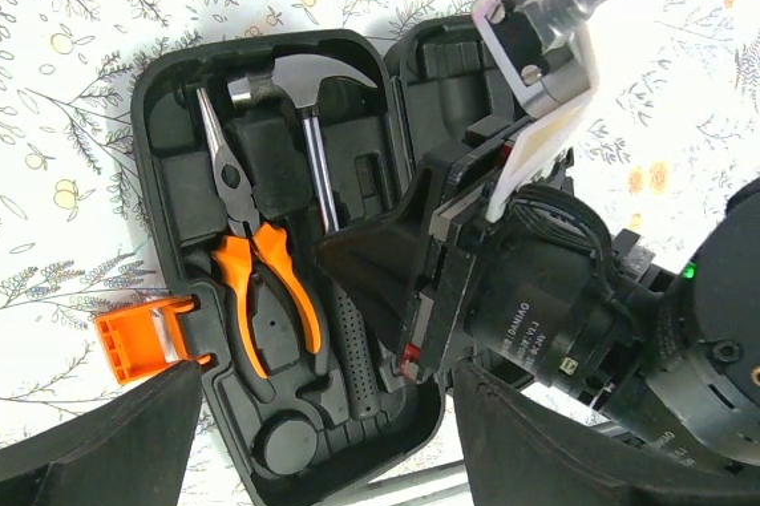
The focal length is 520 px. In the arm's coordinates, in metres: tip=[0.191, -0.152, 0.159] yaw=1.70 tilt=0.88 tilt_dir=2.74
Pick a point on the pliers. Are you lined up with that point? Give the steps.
Pliers: pixel (257, 238)
Going straight down, the gripper lands at: (201, 314)
Gap right in the picture ≈ 0.033 m
Gap up in the picture ≈ 0.035 m
Picture right, in the arm's axes = (cos(yaw), sin(yaw)) = (cos(1.70), sin(1.70)) = (-0.129, 0.992)
Picture up, in the arm's axes = (-sin(yaw), cos(yaw)) = (-0.992, -0.129)
Move = gap right × picture right + gap up × picture up = 0.033 × (-0.129, 0.992) + 0.035 × (-0.992, -0.129) = (-0.039, 0.028) m
Target = tip + move = (0.191, -0.152) + (-0.039, 0.028) = (0.152, -0.124) m
Distance to move = √((-0.039)² + 0.028²) = 0.048 m
Lined up (within 0.02 m)? 0.048 ≥ 0.02, so no
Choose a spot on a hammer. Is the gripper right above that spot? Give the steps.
Hammer: pixel (295, 76)
Going straight down, the gripper lands at: (201, 314)
Gap right in the picture ≈ 0.050 m
Gap up in the picture ≈ 0.115 m
Picture right, in the arm's axes = (cos(yaw), sin(yaw)) = (cos(1.70), sin(1.70)) = (-0.129, 0.992)
Picture up, in the arm's axes = (-sin(yaw), cos(yaw)) = (-0.992, -0.129)
Move = gap right × picture right + gap up × picture up = 0.050 × (-0.129, 0.992) + 0.115 × (-0.992, -0.129) = (-0.121, 0.035) m
Target = tip + move = (0.191, -0.152) + (-0.121, 0.035) = (0.070, -0.117) m
Distance to move = √((-0.121)² + 0.035²) = 0.126 m
Lined up (within 0.02 m)? 0.126 ≥ 0.02, so no
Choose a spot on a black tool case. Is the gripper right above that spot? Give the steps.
Black tool case: pixel (298, 448)
Going straight down, the gripper lands at: (201, 314)
Gap right in the picture ≈ 0.058 m
Gap up in the picture ≈ -0.087 m
Picture right, in the arm's axes = (cos(yaw), sin(yaw)) = (cos(1.70), sin(1.70)) = (-0.129, 0.992)
Picture up, in the arm's axes = (-sin(yaw), cos(yaw)) = (-0.992, -0.129)
Move = gap right × picture right + gap up × picture up = 0.058 × (-0.129, 0.992) + (-0.087) × (-0.992, -0.129) = (0.079, 0.069) m
Target = tip + move = (0.191, -0.152) + (0.079, 0.069) = (0.270, -0.083) m
Distance to move = √(0.079² + 0.069²) = 0.105 m
Lined up (within 0.02 m)? 0.105 ≥ 0.02, so no
